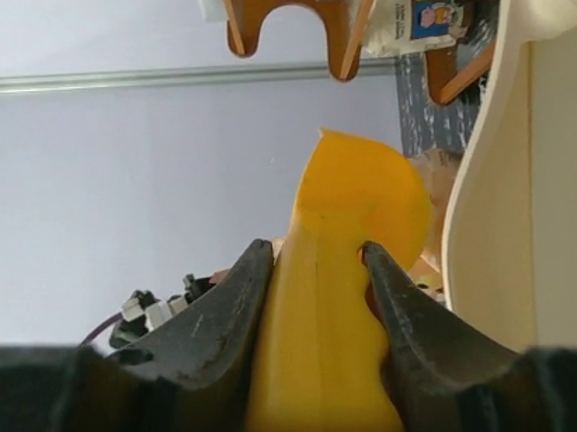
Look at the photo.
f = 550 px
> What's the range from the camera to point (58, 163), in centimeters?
Roughly 118 centimeters.
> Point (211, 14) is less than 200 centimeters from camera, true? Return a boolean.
True
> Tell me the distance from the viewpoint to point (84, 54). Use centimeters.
Roughly 107 centimeters.
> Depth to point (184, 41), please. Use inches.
Roughly 41 inches.
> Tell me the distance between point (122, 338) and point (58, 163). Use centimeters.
Roughly 68 centimeters.
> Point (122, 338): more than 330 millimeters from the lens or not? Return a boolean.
True
